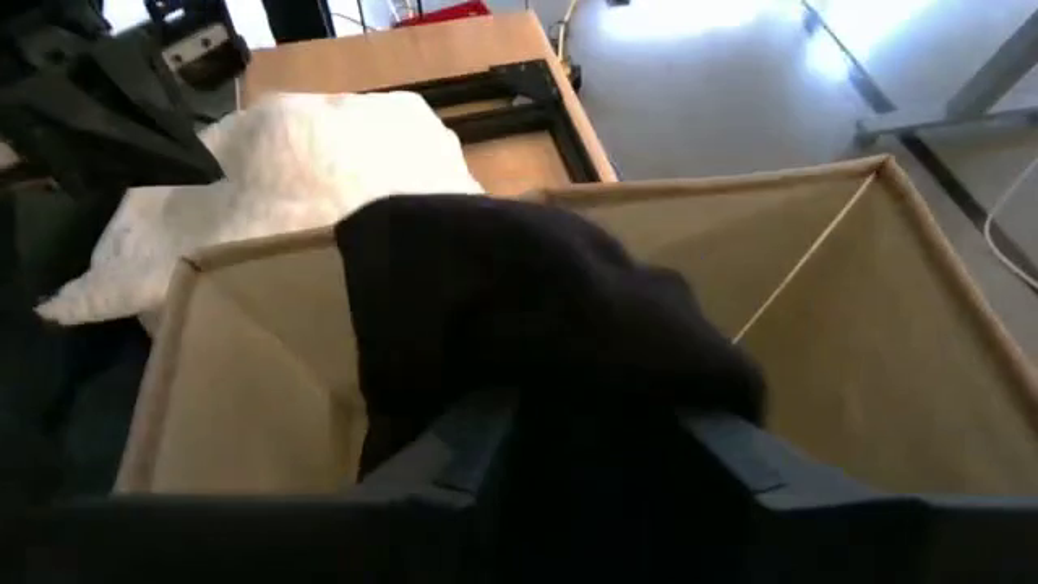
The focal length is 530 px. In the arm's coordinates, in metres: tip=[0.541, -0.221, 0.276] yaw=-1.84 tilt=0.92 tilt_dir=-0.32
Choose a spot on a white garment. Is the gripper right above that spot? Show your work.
White garment: pixel (318, 153)
Spot straight below the gripper: (572, 383)
Gap right in the picture: about -0.126 m
Gap up in the picture: about 0.199 m
Picture right, in the arm's axes = (cos(yaw), sin(yaw)) = (cos(-1.84), sin(-1.84)) = (-0.266, -0.964)
Picture up, in the arm's axes = (-sin(yaw), cos(yaw)) = (0.964, -0.266)
Move = gap right * picture right + gap up * picture up = -0.126 * (-0.266, -0.964) + 0.199 * (0.964, -0.266) = (0.225, 0.069) m
Goal = tip + move = (0.541, -0.221) + (0.225, 0.069) = (0.766, -0.152) m
Distance to move = sqrt(0.225^2 + 0.069^2) = 0.235 m
Lined up (within 0.02 m)? 0.235 >= 0.02, so no
